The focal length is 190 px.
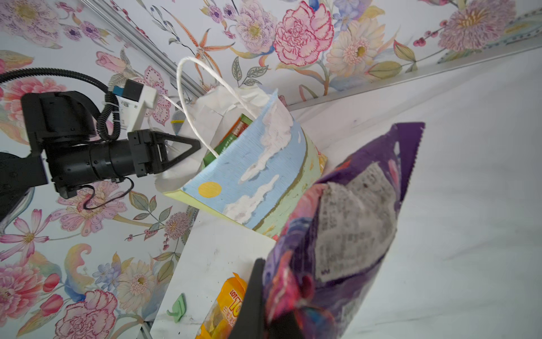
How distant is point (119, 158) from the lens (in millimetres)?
293

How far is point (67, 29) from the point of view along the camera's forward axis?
1.636 feet

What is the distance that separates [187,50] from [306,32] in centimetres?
37.7

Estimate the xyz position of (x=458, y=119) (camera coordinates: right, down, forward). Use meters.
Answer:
(0.321, -0.063, 0.311)

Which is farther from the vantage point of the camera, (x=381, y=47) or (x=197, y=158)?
(x=381, y=47)

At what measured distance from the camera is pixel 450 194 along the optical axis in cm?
27.7

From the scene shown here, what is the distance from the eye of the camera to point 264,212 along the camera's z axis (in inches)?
12.52

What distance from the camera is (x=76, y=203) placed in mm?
507

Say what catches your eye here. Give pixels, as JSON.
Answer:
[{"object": "cord handle", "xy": [179, 85]}]

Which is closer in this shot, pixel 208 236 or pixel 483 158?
pixel 483 158

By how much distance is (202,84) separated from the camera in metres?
0.715

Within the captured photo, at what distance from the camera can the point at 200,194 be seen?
0.835 ft

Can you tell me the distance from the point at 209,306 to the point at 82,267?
14.48 inches

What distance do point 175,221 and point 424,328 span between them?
2.265 feet

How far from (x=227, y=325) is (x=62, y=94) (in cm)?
43.1

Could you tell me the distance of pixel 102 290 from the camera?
21.29 inches

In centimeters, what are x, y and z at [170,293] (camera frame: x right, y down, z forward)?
(-28.9, 38.3, 58.6)

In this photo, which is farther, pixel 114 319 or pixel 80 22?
pixel 114 319
